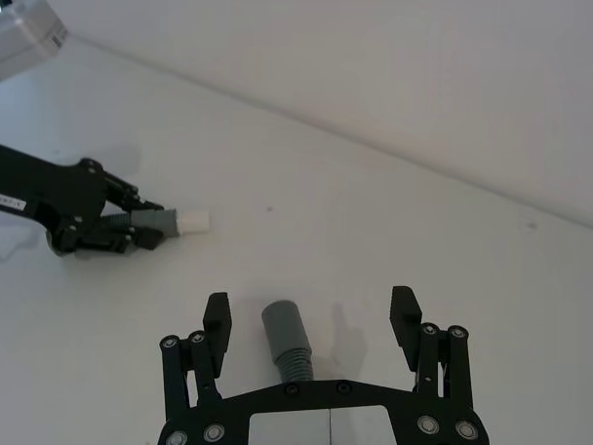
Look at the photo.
> How far back from the lens is point (541,385) (meters)?
0.287m
> How far back from the lens is point (303,49) (meters)?
0.450m
> How far back from the lens is point (533,69) (meters)?
0.355m
